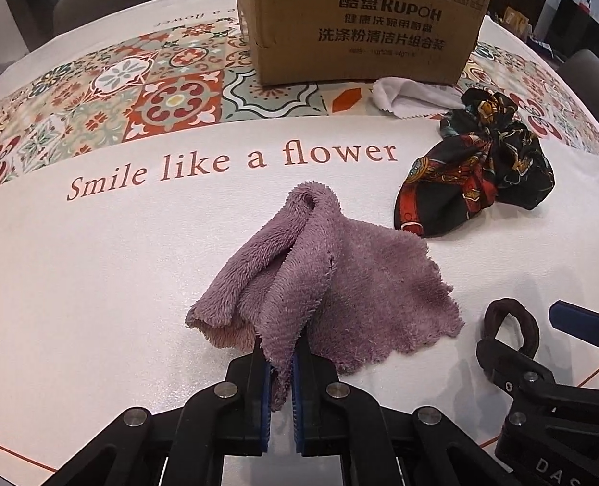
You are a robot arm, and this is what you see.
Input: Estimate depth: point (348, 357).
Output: 5.6 inches
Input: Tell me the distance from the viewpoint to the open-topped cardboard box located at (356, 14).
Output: 7.6 inches
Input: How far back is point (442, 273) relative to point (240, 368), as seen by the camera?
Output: 3.5 inches
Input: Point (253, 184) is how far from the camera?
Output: 7.9 inches
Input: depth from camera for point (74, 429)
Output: 4.6 inches
